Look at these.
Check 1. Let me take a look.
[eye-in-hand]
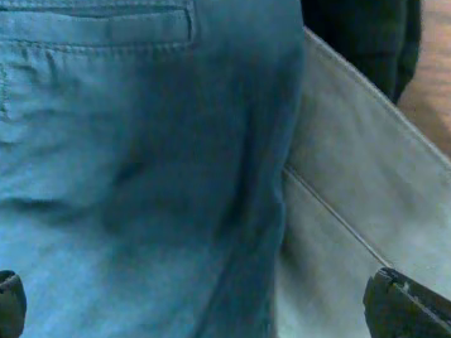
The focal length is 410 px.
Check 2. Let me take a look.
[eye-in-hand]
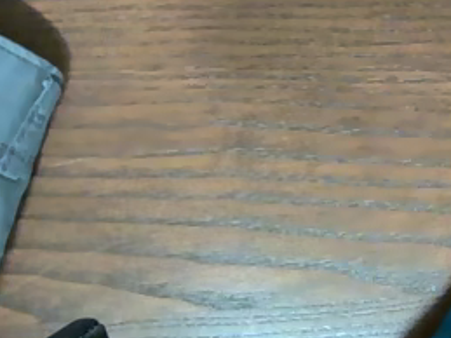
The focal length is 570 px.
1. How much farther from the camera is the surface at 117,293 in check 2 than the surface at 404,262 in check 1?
12.1 centimeters
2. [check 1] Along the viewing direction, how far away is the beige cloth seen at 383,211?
13.9 centimeters
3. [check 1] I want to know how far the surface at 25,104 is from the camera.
13.8 centimeters
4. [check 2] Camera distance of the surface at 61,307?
26.6 centimeters
